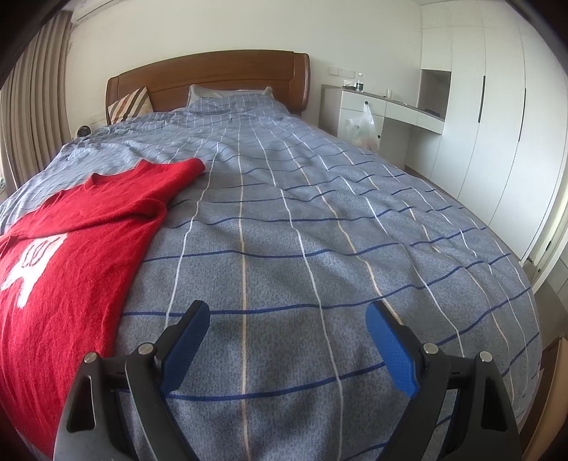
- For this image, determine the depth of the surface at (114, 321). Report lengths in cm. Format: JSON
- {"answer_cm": 10}
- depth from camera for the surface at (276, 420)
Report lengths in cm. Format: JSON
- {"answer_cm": 8}
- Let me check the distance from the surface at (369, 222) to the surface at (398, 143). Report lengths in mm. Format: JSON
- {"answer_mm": 2429}
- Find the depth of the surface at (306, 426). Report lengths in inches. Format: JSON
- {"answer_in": 3}
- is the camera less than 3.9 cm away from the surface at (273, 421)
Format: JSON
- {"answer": false}
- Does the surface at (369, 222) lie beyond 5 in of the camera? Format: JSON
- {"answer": true}
